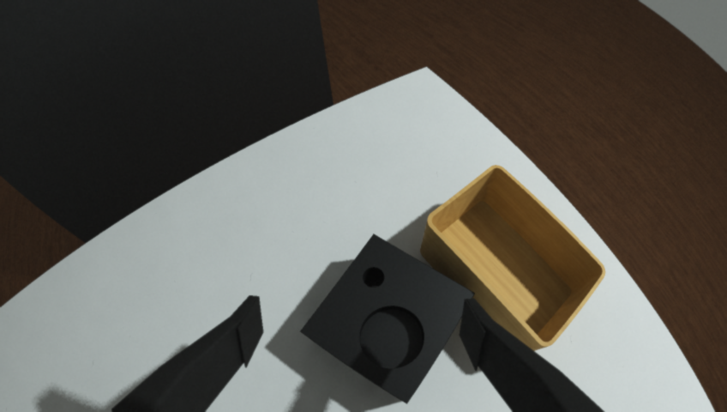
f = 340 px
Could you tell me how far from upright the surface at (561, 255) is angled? about 0°
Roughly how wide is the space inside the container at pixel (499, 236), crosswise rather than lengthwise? about 6.5 centimetres
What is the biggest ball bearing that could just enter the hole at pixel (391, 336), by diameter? about 3.5 centimetres
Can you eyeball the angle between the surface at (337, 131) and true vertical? about 90°
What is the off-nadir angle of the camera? about 31°
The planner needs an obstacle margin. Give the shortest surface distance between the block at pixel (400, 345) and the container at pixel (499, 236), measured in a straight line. about 0.4 centimetres
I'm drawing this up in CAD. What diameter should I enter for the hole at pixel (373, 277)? about 1.2 centimetres
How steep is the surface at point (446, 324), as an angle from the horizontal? about 0°
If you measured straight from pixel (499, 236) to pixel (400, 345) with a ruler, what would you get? about 11.3 centimetres
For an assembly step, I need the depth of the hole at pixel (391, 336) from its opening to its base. about 1.0 centimetres
